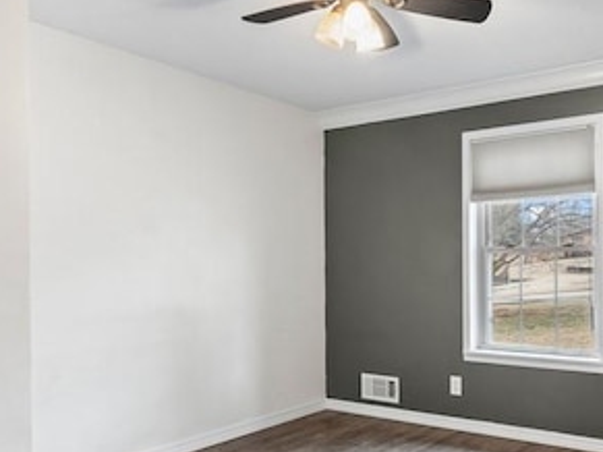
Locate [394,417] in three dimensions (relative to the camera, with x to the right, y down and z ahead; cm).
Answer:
(74, 151, 466)

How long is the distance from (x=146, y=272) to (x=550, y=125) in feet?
9.15

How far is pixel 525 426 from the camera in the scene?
157 inches

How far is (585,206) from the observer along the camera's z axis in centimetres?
390

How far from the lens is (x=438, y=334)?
4.51 m

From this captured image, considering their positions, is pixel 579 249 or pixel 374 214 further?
pixel 374 214

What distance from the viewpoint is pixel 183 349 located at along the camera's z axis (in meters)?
4.18

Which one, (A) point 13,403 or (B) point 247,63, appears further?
(B) point 247,63

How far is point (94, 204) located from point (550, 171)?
2.86m

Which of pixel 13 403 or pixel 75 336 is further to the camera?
pixel 75 336

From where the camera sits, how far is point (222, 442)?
430 centimetres

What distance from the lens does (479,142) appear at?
14.5ft

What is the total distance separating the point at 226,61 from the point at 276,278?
1.64m

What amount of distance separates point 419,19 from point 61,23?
191cm

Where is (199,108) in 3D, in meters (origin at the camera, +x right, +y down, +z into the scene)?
(-0.64, -0.76, 4.42)

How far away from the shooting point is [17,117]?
108 inches

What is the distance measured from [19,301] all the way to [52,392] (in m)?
1.08

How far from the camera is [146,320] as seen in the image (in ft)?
13.1

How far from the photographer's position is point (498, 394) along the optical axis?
4139mm

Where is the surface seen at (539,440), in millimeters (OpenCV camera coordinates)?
(1628, 1467, 3906)

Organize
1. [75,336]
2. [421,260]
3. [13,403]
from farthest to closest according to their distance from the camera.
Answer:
[421,260] → [75,336] → [13,403]

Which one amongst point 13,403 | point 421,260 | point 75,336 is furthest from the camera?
point 421,260

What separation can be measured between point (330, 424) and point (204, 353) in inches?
45.0
